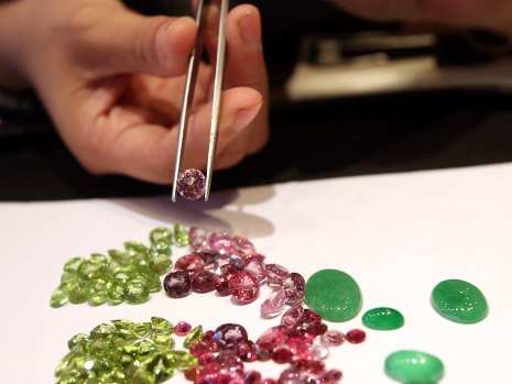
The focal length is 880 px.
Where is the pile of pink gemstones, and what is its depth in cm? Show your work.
Pixel: (232, 273)
Edge pixels: (178, 259), (304, 292)
Apparent size = √((304 - 178)² + (292 - 259)²) = 130 px
True size ≈ 4.4 cm
Depth = focal length × true size / apparent size = 880 × 4.4 / 130 = 29.8 cm
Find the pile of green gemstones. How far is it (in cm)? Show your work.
Pixel: (120, 272)
Edge pixels: (50, 300), (187, 243)
Apparent size = √((187 - 50)² + (300 - 243)²) = 148 px
True size ≈ 5.1 cm
Depth = focal length × true size / apparent size = 880 × 5.1 / 148 = 30.3 cm
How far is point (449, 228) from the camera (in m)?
0.31
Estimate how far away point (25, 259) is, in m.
0.31
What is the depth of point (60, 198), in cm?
34.6
